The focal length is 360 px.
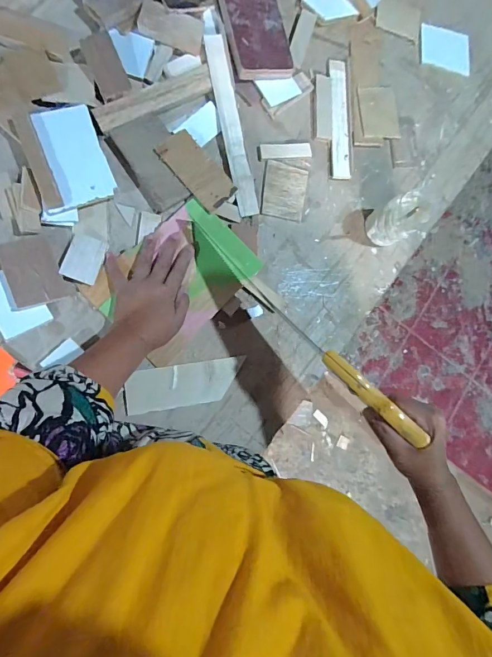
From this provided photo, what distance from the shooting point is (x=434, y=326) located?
50.63 inches

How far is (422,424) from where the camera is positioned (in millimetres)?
384

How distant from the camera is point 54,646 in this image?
136 millimetres

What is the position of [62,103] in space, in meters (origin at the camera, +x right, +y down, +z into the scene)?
(-0.254, -0.312, 0.494)

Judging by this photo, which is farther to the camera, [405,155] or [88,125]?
[405,155]

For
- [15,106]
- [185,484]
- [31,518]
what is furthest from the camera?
[15,106]

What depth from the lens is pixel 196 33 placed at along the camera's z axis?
529 mm

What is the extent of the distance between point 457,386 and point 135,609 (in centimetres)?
138.8

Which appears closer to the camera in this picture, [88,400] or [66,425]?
[66,425]

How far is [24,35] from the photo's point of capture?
1.612 feet

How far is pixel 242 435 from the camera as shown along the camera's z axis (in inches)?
21.32

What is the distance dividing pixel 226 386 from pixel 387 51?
2.106 ft

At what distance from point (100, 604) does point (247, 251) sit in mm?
445

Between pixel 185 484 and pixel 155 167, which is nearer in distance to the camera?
pixel 185 484

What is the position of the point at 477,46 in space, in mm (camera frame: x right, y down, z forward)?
(440, -537, 679)

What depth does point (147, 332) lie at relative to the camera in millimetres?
470

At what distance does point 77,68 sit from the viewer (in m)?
0.50

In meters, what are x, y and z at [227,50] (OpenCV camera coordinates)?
(-0.027, -0.419, 0.537)

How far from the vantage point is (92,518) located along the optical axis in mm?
196

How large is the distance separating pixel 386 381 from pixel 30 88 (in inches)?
46.95

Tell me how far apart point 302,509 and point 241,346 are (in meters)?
0.30

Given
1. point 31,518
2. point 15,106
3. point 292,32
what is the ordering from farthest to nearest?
point 292,32
point 15,106
point 31,518

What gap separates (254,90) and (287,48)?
79 millimetres
